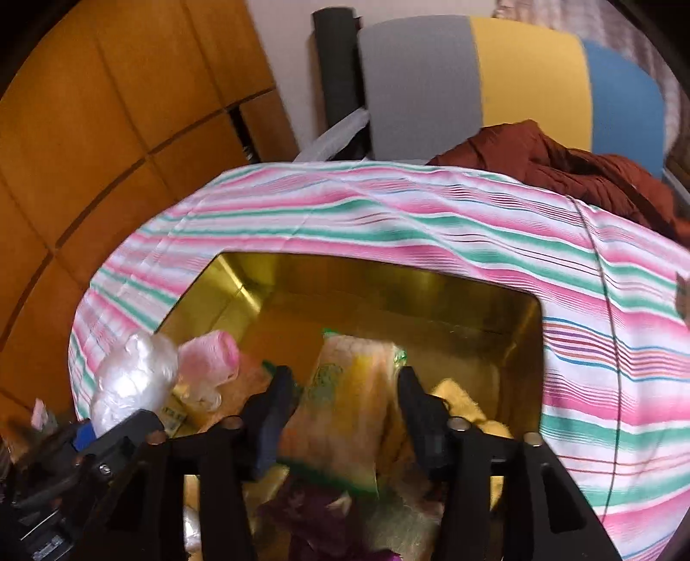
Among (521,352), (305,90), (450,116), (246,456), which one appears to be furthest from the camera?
(305,90)

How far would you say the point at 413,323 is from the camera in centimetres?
19.1

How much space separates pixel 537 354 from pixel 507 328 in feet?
0.146

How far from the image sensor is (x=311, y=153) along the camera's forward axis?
52.7cm

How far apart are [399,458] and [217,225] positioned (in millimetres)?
410

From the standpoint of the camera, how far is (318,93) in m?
0.929

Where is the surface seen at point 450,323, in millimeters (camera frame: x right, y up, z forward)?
(76, -15, 179)

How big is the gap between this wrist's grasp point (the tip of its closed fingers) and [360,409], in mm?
21

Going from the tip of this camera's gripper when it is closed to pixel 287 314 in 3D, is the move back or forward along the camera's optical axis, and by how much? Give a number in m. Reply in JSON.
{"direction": "forward", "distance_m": 0.098}

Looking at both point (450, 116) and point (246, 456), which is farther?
point (450, 116)

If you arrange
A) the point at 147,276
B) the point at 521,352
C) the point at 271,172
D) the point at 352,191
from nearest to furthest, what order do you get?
the point at 521,352 < the point at 352,191 < the point at 147,276 < the point at 271,172

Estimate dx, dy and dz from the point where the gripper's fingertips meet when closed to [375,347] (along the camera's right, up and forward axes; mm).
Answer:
(19, 10, 29)

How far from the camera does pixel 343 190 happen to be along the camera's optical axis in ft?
1.061

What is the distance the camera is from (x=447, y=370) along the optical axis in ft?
0.536

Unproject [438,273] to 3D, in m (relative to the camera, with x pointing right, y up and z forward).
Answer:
(0.057, 0.017, 0.152)

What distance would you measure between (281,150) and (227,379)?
1180mm

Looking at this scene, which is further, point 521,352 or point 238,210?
point 238,210

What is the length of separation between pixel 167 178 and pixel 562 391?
3.110 feet

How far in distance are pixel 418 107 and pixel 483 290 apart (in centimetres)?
77.8

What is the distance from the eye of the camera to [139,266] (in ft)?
1.288

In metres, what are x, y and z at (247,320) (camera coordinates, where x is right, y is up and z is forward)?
(-0.089, -0.017, 0.236)

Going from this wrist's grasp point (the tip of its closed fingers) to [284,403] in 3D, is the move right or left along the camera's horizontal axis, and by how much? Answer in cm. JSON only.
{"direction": "left", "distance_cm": 2.3}

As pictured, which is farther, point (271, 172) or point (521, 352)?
point (271, 172)

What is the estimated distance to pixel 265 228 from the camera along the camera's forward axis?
328 mm

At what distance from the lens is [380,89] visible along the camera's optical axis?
0.636 m

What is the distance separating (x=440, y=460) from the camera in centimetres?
6.4

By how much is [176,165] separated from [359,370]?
856 mm
